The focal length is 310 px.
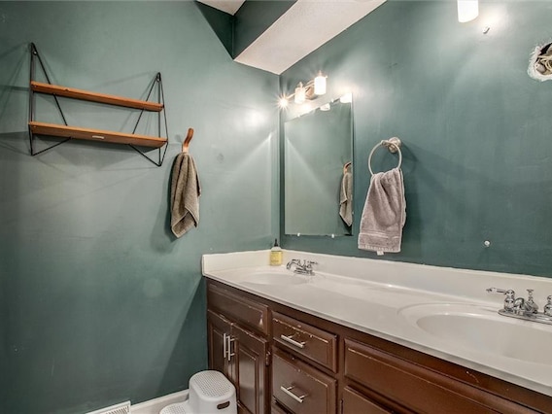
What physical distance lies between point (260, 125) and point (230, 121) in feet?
0.81

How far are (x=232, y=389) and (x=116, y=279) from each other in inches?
35.2

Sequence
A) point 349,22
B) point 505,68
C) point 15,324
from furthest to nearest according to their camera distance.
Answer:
point 349,22 > point 15,324 > point 505,68

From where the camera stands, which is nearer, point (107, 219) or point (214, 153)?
point (107, 219)

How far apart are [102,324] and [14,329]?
39 centimetres

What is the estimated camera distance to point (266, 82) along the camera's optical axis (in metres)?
2.35

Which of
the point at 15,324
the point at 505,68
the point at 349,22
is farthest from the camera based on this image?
the point at 349,22

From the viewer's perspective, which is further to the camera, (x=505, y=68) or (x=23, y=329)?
(x=23, y=329)

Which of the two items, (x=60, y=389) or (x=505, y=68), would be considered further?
(x=60, y=389)

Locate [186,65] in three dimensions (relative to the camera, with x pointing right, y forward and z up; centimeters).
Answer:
(-59, 201, 93)

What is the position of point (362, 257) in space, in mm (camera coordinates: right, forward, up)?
(485, 1723, -280)

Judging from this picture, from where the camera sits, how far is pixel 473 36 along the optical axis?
1.28 m

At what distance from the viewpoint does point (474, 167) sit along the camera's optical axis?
49.9 inches

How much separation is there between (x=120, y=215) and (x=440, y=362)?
5.52 feet

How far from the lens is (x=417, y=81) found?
1485 millimetres

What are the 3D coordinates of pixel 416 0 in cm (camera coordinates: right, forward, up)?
(68, 150, 100)

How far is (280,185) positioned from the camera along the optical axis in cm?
239

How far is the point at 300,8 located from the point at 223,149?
0.97 metres

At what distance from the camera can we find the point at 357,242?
1766mm

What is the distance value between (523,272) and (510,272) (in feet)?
0.12

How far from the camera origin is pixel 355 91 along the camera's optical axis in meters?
1.81

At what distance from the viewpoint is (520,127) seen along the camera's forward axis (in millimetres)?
1152

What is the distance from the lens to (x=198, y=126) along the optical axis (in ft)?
6.70
